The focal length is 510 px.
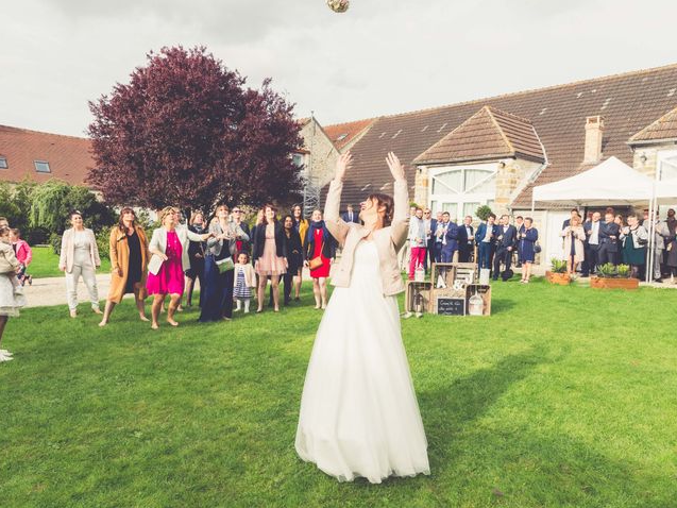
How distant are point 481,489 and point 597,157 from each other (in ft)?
68.9

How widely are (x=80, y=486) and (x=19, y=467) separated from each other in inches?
26.5

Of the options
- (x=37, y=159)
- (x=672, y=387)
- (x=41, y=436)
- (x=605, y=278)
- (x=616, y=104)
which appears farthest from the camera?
(x=37, y=159)

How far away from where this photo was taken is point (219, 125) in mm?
24572

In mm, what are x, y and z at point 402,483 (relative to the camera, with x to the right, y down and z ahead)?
(475, 1705, 3792)

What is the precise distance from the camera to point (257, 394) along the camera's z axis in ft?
18.6

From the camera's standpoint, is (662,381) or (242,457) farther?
(662,381)

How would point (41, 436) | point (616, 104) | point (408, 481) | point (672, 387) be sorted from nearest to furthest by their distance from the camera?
point (408, 481) → point (41, 436) → point (672, 387) → point (616, 104)

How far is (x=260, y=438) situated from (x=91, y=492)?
1.41 metres

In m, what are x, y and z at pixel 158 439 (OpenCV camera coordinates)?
(-1.60, 1.65, 4.53)

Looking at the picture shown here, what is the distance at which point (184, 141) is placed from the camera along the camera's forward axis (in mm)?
22993

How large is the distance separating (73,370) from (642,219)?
16.1 meters

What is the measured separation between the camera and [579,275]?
16.4 meters

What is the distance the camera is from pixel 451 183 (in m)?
23.2

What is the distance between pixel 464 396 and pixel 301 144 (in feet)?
75.5

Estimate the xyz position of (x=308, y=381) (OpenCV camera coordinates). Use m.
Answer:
(-0.23, 0.99, 3.98)

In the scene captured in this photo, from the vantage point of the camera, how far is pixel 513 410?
5.15 meters

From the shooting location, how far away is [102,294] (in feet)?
41.5

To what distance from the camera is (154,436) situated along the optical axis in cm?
460

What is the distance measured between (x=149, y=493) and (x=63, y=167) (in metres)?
51.5

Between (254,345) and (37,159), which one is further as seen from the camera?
(37,159)

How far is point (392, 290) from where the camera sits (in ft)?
13.0

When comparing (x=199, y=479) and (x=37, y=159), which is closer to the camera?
(x=199, y=479)
